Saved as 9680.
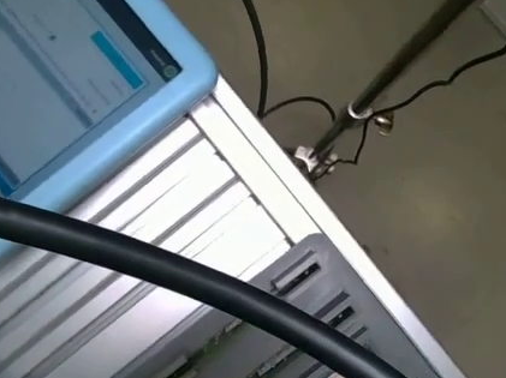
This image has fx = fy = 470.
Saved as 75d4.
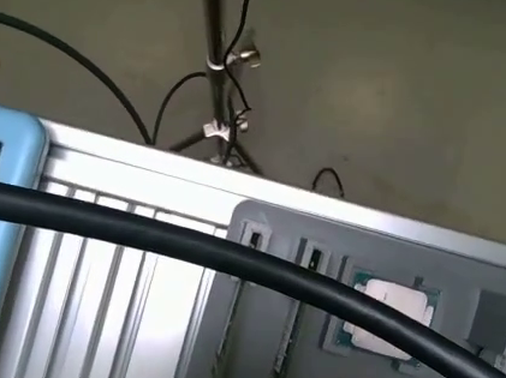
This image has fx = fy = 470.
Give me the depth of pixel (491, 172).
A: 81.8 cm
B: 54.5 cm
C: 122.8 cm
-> C: 122.8 cm
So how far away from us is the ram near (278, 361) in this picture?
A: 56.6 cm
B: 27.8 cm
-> B: 27.8 cm
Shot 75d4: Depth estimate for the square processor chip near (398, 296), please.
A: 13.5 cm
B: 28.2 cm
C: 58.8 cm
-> B: 28.2 cm
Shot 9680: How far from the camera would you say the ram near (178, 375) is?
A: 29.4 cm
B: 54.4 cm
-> A: 29.4 cm
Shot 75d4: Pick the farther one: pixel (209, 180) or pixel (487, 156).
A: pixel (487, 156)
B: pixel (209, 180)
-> A: pixel (487, 156)
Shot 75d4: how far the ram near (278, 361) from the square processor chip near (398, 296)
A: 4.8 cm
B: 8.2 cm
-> B: 8.2 cm
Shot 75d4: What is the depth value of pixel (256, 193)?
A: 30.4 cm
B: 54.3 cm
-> A: 30.4 cm
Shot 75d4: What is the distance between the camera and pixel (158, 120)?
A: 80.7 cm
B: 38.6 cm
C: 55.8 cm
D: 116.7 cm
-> D: 116.7 cm
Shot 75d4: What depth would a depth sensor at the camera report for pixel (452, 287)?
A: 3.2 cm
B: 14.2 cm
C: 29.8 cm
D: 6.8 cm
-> C: 29.8 cm
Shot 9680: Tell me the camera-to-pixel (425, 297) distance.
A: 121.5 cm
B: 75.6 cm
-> A: 121.5 cm
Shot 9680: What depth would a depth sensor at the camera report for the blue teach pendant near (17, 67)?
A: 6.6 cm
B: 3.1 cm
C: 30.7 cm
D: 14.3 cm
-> C: 30.7 cm
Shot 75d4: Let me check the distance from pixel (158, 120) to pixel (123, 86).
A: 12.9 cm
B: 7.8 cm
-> A: 12.9 cm
